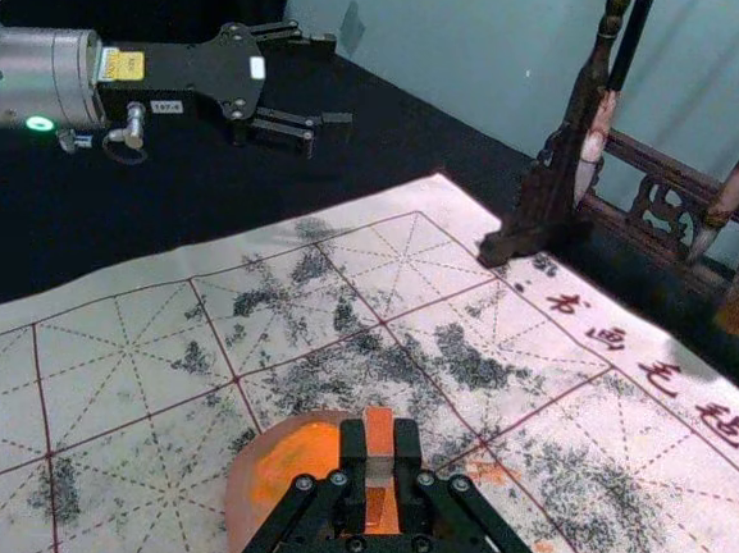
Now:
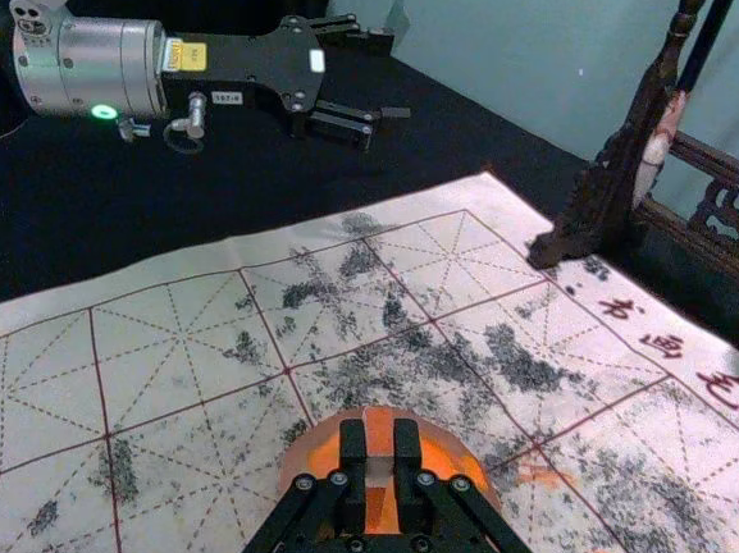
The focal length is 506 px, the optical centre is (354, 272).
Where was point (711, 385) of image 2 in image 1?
[651, 375]
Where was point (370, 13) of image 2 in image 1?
[326, 17]
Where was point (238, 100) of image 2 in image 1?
[178, 109]
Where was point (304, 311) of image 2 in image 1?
[254, 319]
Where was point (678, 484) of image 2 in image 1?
[618, 473]
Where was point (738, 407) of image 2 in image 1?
[676, 395]
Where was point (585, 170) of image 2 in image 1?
[528, 170]
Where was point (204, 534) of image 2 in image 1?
[147, 550]
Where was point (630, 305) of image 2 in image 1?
[577, 299]
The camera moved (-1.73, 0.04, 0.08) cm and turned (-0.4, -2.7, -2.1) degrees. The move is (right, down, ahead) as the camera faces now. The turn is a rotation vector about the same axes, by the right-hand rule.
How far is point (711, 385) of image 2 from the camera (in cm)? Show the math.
Match in image 1: (651, 375)
Lens distortion: small
With the camera's turn undone = (651, 375) rotated by (0.4, 2.7, 2.1) degrees = (679, 386)
Parallax in x = 679 - 711 = -32 px
Pixels from centre = 679 - 354 = 325 px
Depth = (focal length × move right - pixels from centre × move ahead) / parallax = (506 × (-1.73) - 325 × 0.08) / (-32) = (-875.38 - 26) / (-32) = -901.38 / (-32) = 28.2 cm
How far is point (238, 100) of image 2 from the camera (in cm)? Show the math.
Match in image 1: (178, 109)
Lens distortion: small
With the camera's turn undone = (178, 109) rotated by (0.4, 2.7, 2.1) degrees = (210, 102)
Parallax in x = 210 - 238 = -28 px
Pixels from centre = 210 - 354 = -144 px
Depth = (focal length × move right - pixels from centre × move ahead) / parallax = (506 × (-1.73) - (-144) × 0.08) / (-28) = (-875.38 - (-11.52)) / (-28) = -863.86 / (-28) = 30.9 cm
